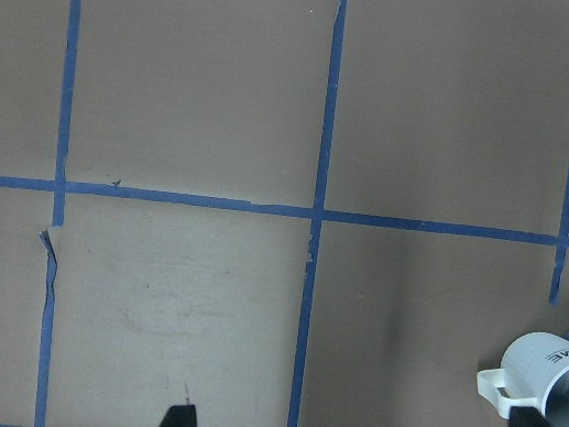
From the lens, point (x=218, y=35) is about 0.479 m away.
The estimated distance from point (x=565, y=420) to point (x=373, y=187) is 0.275 m.
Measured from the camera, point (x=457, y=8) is 0.477 m away.
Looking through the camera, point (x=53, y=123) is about 0.482 m away.
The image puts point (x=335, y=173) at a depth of 0.482 m.
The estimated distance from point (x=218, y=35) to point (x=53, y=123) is 0.172 m.
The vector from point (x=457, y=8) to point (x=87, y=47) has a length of 0.342 m.
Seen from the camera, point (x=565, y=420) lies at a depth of 0.444 m.
